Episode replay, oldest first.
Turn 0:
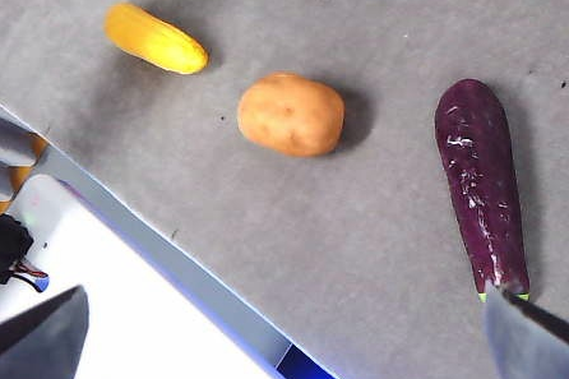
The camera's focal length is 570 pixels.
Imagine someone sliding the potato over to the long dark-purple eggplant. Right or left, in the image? right
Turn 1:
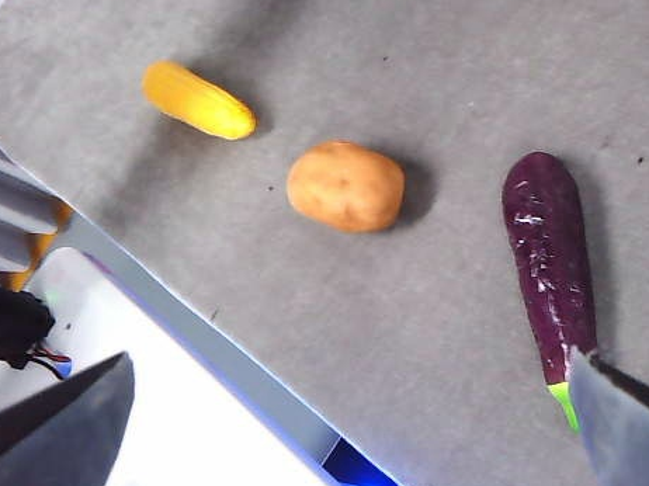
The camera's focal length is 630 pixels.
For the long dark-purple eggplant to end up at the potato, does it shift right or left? left
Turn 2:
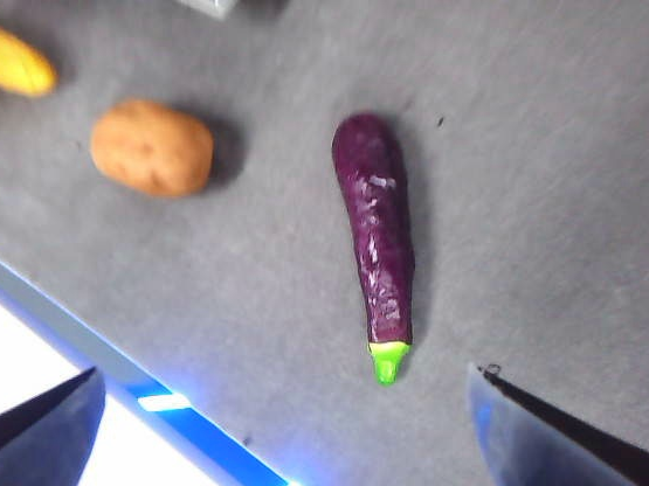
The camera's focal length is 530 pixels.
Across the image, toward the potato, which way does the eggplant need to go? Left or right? left
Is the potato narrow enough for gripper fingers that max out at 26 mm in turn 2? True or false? false
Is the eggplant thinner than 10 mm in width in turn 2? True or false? false
